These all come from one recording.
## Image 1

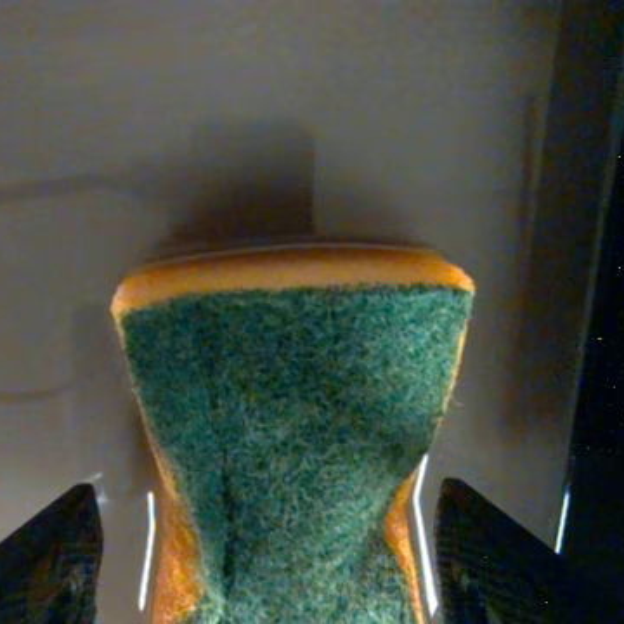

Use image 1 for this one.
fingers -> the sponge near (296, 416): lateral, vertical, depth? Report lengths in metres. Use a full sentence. In the tool frame, the sponge near (296, 416) is offset from the fingertips by 0.005 meters right, 0.019 meters up and 0.001 meters forward.
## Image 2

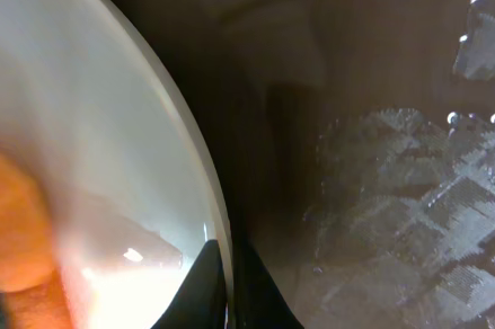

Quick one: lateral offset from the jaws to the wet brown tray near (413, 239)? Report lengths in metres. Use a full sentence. Taken left-right from the claw, the wet brown tray near (413, 239) is located 0.043 meters right.
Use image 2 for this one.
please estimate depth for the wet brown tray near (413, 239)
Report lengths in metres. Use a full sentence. The wet brown tray near (413, 239) appears at a camera distance of 0.084 meters.
